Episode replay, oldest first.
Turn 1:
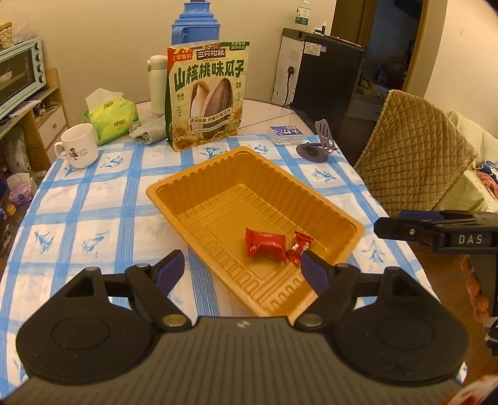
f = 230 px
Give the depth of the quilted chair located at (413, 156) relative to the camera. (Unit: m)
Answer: The distance from the camera to the quilted chair located at (413, 156) is 0.680 m.
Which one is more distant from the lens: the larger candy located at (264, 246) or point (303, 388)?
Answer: Between the larger candy located at (264, 246) and point (303, 388), the more distant from the lens is the larger candy located at (264, 246).
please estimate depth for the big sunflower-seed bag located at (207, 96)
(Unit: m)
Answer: The image puts the big sunflower-seed bag located at (207, 96) at a depth of 0.477 m.
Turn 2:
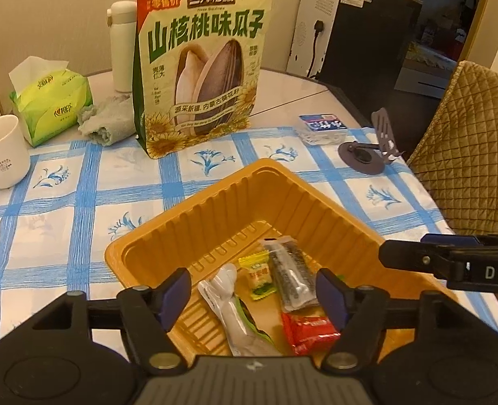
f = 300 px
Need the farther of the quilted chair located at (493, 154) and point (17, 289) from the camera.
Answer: Looking at the quilted chair located at (493, 154) and point (17, 289), the one further back is the quilted chair located at (493, 154).
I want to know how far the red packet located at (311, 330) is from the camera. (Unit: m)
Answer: Looking through the camera, the red packet located at (311, 330) is about 0.247 m away.
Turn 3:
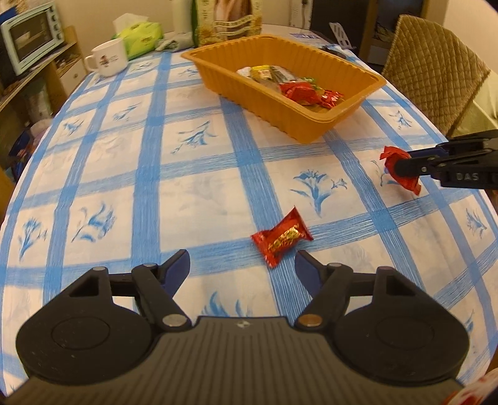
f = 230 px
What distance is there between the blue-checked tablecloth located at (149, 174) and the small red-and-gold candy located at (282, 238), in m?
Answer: The distance of the blue-checked tablecloth located at (149, 174) from the small red-and-gold candy located at (282, 238) is about 0.165 m.
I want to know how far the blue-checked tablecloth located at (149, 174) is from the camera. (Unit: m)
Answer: Seen from the camera, the blue-checked tablecloth located at (149, 174) lies at a depth of 0.252 m.
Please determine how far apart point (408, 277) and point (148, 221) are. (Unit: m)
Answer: A straight line from point (408, 277) to point (148, 221) would be 0.266 m long.
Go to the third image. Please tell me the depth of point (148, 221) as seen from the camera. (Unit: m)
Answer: The distance between the lens and point (148, 221) is 0.216 m.
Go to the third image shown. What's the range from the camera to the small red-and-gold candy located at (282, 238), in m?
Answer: The image puts the small red-and-gold candy located at (282, 238) at a depth of 0.187 m.
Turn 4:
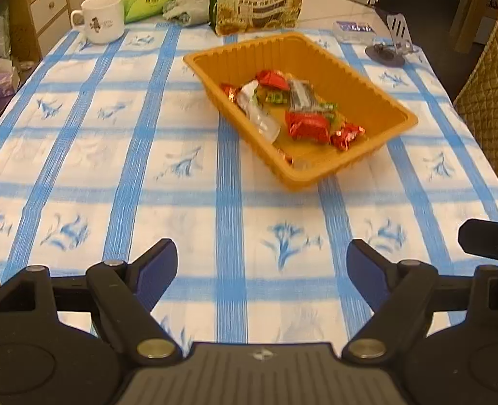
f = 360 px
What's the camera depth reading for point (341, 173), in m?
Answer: The camera is separated from point (341, 173) by 0.448 m.
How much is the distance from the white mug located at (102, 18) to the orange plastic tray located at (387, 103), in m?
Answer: The orange plastic tray located at (387, 103) lies at a distance from the white mug located at (102, 18) of about 0.533 m.
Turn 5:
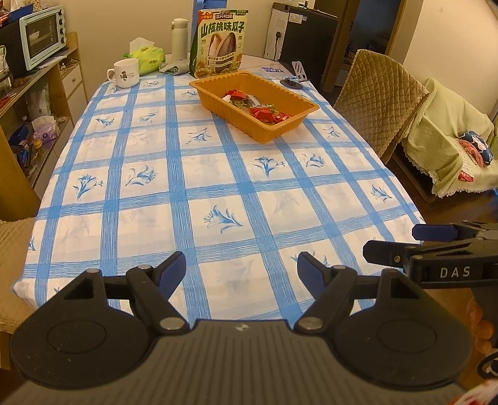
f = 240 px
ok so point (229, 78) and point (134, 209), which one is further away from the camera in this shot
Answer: Of the pair point (229, 78) and point (134, 209), the one farther out is point (229, 78).
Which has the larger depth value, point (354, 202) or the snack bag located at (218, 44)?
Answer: Out of point (354, 202) and the snack bag located at (218, 44), the one further from the camera is the snack bag located at (218, 44).
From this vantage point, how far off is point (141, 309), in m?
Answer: The camera's distance to point (141, 309) comes out to 0.068 m.
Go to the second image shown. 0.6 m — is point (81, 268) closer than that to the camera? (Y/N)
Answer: Y
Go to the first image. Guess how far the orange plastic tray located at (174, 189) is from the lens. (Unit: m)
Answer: The camera is separated from the orange plastic tray located at (174, 189) by 0.358 m.
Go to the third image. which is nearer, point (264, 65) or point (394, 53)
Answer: When point (264, 65) and point (394, 53) are compared by distance to the camera, the closer is point (264, 65).
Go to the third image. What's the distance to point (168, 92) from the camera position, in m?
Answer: The estimated depth of point (168, 92) from the camera is 0.370 m.
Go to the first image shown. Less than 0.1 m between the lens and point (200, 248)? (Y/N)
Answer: N
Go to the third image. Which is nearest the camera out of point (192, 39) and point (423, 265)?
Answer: Between point (423, 265) and point (192, 39), the nearer to the camera turns out to be point (423, 265).
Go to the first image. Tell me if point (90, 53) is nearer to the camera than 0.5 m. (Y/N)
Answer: N
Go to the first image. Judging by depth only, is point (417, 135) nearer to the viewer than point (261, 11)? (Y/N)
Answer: Y
